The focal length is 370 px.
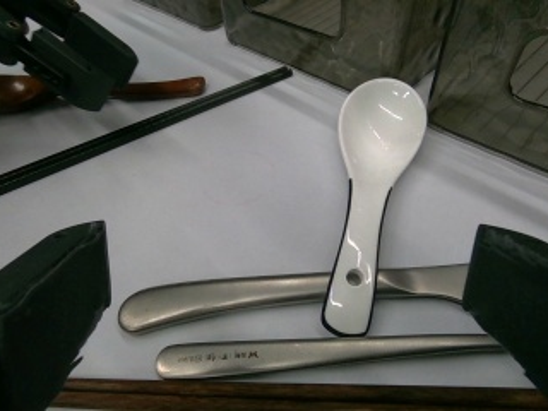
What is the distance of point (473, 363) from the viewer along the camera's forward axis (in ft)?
0.420

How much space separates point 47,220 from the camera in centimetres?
18.7

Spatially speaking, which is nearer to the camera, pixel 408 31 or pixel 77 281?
pixel 77 281

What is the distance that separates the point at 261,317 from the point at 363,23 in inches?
6.07

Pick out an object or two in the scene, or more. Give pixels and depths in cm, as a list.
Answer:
- white spoon (369, 180): 16.9 cm

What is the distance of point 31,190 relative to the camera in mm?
203

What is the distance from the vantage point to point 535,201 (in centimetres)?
16.9

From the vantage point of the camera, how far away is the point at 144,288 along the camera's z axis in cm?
15.6

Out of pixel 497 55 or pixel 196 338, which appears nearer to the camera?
pixel 196 338

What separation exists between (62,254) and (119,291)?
97mm

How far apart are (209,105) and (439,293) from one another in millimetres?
170

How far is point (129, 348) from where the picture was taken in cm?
13.9

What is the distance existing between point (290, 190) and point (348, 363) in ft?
0.275

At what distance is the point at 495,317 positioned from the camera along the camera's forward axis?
81 mm

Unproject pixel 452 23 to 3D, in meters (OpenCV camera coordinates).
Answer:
(0.077, -0.079, 0.167)

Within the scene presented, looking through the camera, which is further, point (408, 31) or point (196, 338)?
point (408, 31)

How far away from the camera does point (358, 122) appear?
19.2 cm

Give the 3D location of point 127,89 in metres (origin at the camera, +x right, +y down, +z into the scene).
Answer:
(-0.101, -0.079, 0.248)
